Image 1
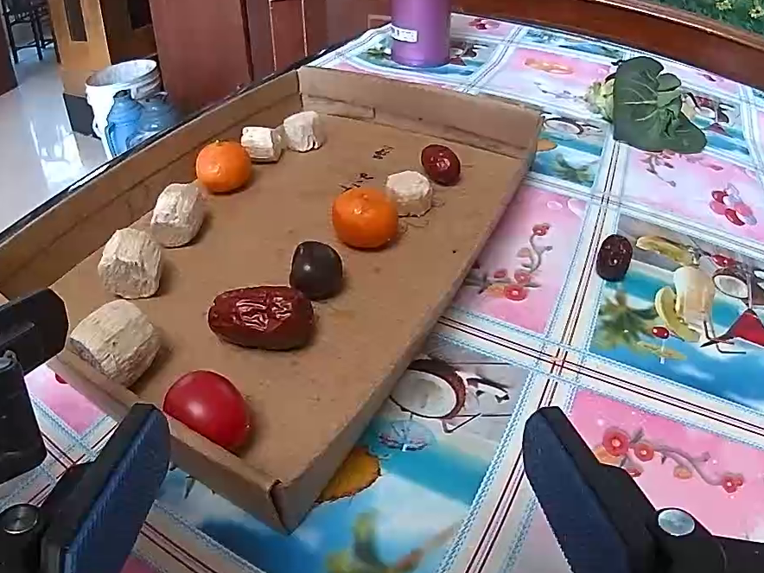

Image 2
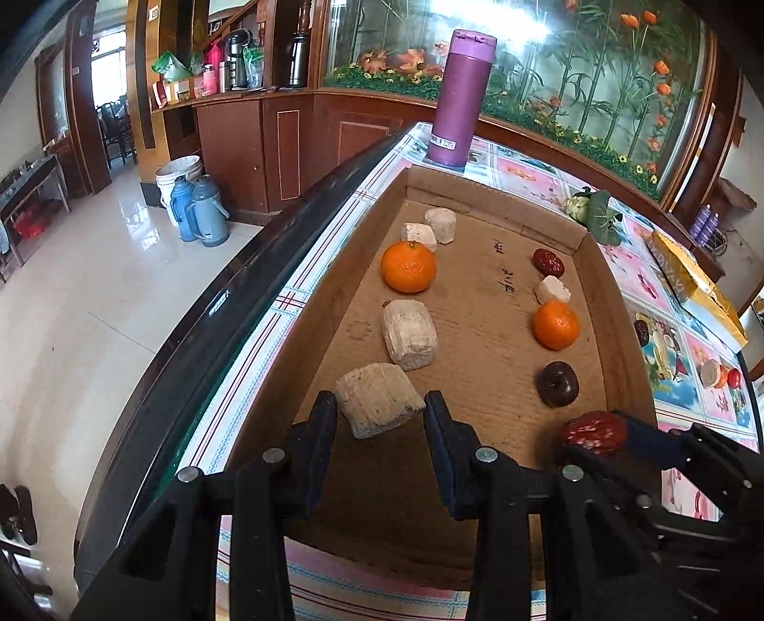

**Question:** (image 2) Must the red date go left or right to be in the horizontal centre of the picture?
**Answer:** left

